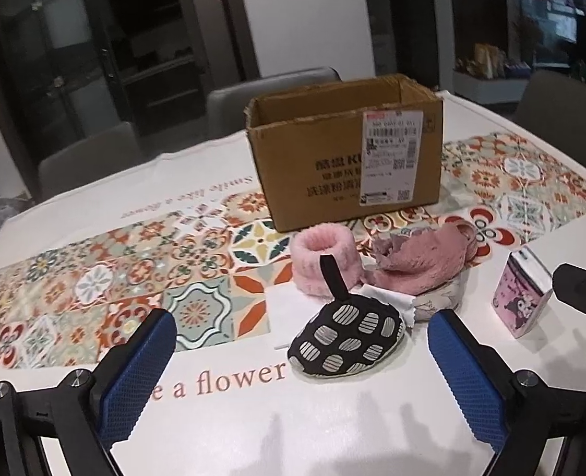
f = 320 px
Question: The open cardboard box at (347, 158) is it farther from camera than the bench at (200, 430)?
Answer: Yes.

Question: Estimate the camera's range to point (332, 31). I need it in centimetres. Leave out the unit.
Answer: 131.2

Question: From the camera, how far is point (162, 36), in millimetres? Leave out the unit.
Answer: 2826

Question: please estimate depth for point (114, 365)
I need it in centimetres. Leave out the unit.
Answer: 7.8

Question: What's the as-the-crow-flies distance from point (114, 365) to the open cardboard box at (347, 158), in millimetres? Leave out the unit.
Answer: 332

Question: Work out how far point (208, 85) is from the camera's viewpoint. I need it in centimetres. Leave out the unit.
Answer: 161.9

